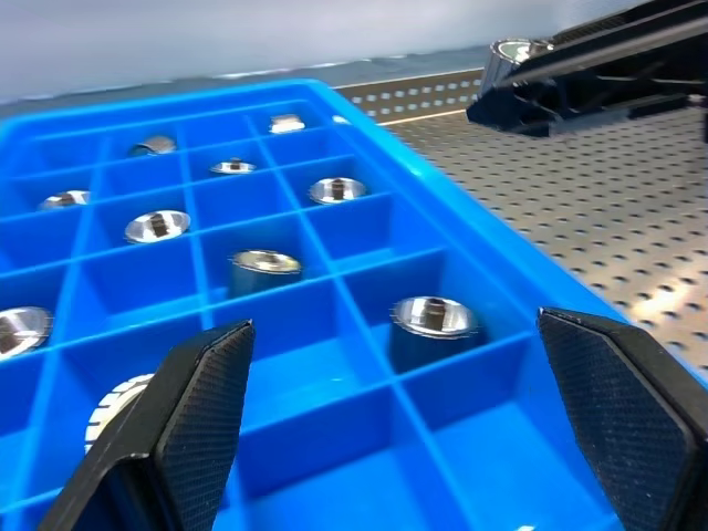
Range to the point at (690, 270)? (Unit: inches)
Around 9.6 inches.
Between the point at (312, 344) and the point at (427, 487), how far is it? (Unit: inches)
The distance is about 3.2 inches.
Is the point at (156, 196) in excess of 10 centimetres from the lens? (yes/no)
yes
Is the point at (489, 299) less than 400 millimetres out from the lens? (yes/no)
yes
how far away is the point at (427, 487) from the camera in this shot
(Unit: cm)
That's 12.6 centimetres.
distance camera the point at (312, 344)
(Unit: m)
The point at (312, 344) sits about 0.191 metres away.
